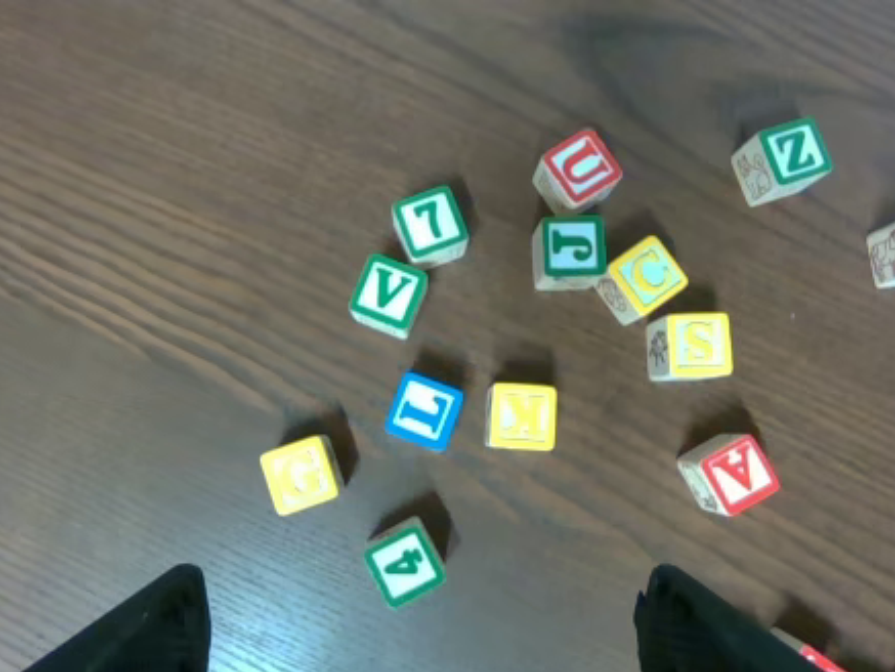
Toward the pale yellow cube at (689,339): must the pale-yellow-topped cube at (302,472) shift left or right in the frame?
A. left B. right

B. right

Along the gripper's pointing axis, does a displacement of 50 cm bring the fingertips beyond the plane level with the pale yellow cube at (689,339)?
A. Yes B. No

A. Yes

